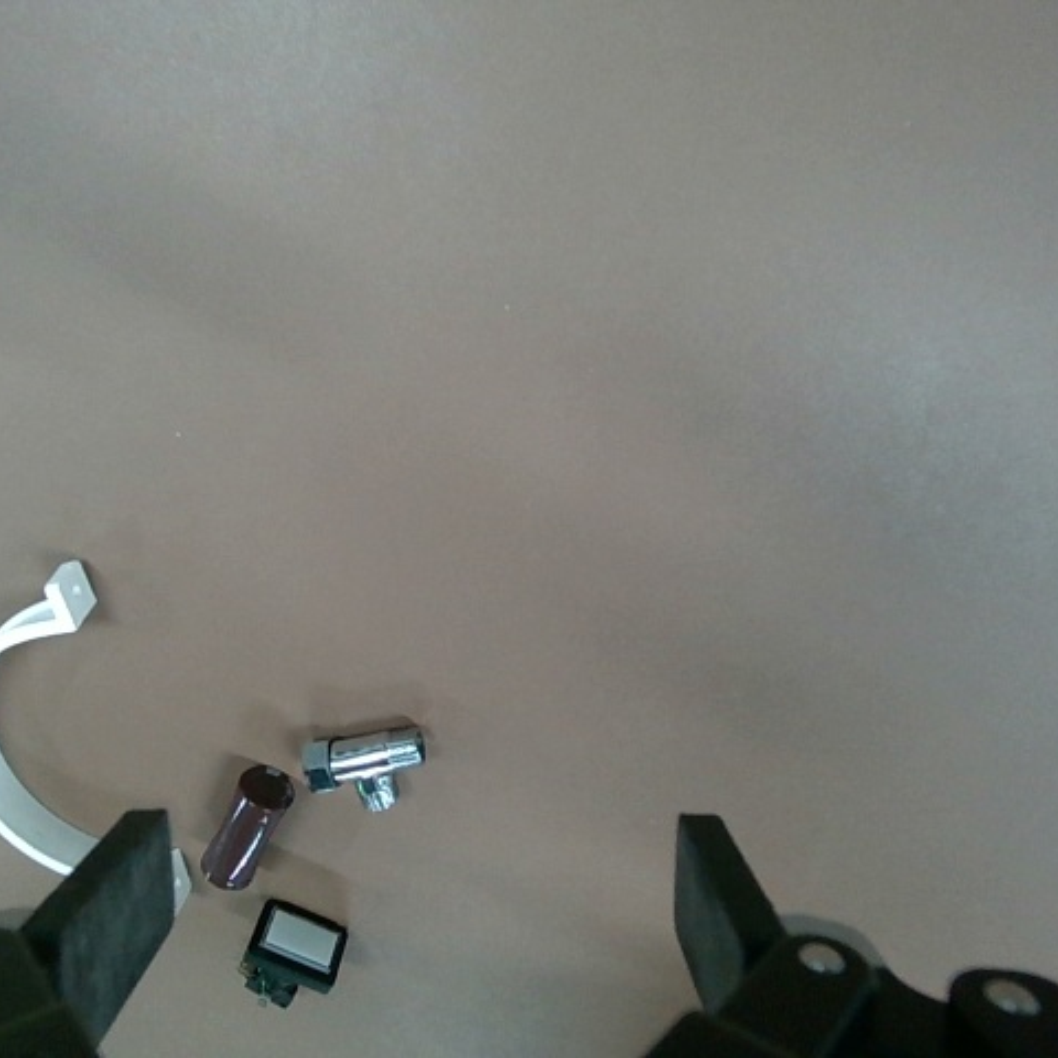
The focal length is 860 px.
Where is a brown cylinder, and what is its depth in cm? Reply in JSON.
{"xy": [261, 803], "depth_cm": 42.1}
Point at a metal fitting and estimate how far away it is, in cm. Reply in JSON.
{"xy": [364, 761], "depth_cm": 41.3}
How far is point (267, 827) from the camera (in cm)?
42.7
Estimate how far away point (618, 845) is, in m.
0.447
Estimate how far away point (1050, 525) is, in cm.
37.0
